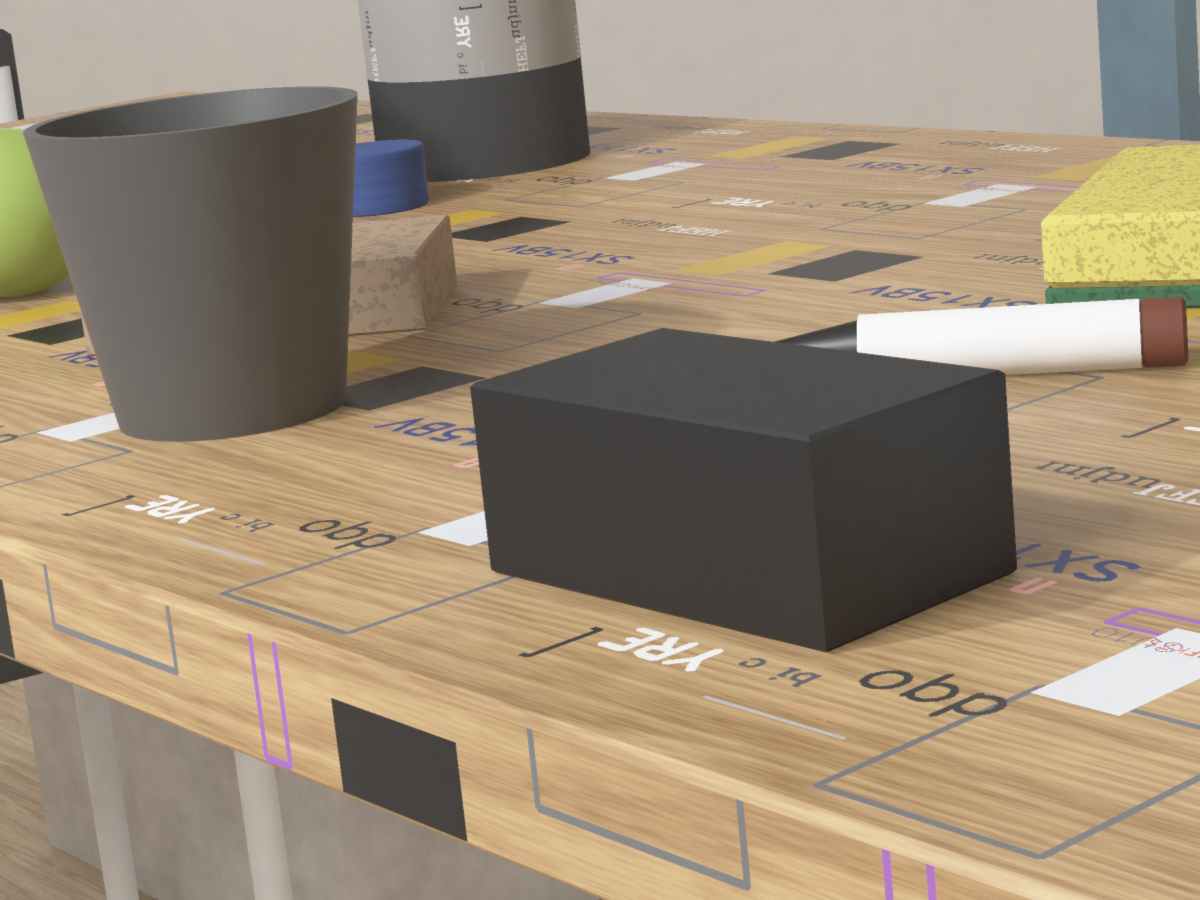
- I need to know: is the marker at [1023, 336] over 25 centimetres from the camera? Reply YES or NO.
- YES
- Guess how far the box at [749, 482] is from the lens. (Unit: centimeters)
- 45 centimetres
- Could you estimate how far the cylinder at [389, 177] is from the camera? (Unit: centimeters)
- 96 centimetres
- distance camera the spot at pixel [1116, 640]
(Unit: centimeters)
- 44 centimetres
- For the spot at pixel [146, 40] and the cup at [209, 254], how much farther from the camera is the first? (Unit: centimeters)
- 294 centimetres
- camera to the spot at pixel [409, 26] longer than camera to the spot at pixel [302, 219]? Reply YES or NO.
- YES
- For the spot at pixel [365, 256] and the spot at pixel [241, 748], which is farther from the camera?
- the spot at pixel [365, 256]
- So how far away from us is the spot at pixel [17, 117] in this picture? (Unit: centimeters)
- 215 centimetres
